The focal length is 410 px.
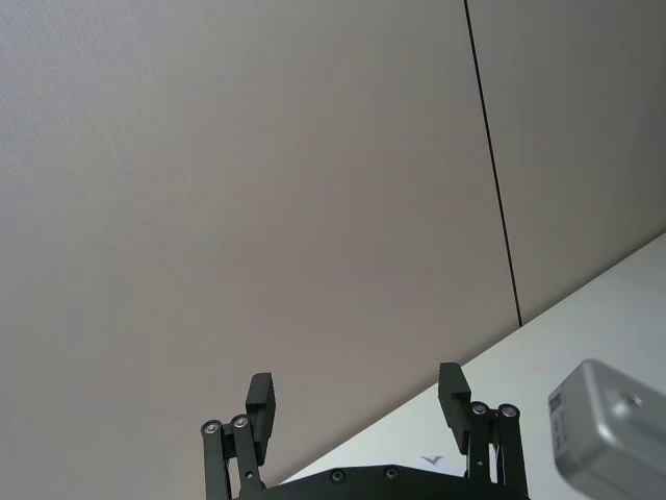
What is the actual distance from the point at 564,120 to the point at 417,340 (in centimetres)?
34.1

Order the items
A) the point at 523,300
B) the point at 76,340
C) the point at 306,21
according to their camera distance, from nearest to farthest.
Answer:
the point at 76,340
the point at 306,21
the point at 523,300

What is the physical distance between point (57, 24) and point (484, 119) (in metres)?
0.404

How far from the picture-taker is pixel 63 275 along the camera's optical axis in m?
0.298

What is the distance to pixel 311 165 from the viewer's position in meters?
0.375

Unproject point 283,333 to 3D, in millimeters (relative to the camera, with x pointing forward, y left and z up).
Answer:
(385, 48, -84)

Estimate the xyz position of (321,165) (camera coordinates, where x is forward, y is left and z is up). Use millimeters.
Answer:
(380, 13, 73)

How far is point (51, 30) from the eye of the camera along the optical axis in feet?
0.904

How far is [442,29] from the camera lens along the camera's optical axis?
1.385ft

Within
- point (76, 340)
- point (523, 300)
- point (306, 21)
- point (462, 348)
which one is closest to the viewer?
point (76, 340)

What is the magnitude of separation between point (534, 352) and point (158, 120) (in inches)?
18.17

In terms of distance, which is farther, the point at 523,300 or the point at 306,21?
the point at 523,300

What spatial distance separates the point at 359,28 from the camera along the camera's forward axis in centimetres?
38.0

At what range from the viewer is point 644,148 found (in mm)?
612

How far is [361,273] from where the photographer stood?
0.417m

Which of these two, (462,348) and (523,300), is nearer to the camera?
(462,348)

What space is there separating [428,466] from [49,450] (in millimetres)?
309

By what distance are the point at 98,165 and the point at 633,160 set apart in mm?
692

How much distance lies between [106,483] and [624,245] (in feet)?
2.381

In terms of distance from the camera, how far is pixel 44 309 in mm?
295

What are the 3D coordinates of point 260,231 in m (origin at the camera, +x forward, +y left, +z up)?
(0.362, 0.065, 0.011)

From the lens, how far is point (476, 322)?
50.2 centimetres

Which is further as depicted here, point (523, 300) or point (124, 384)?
point (523, 300)
